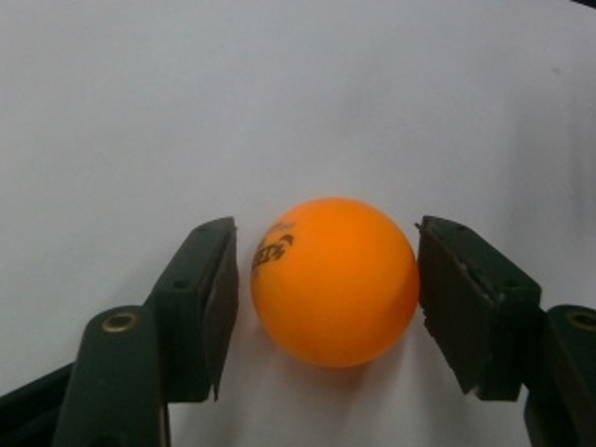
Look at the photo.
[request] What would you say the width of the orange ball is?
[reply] 0.032 meters
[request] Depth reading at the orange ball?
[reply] 0.071 meters
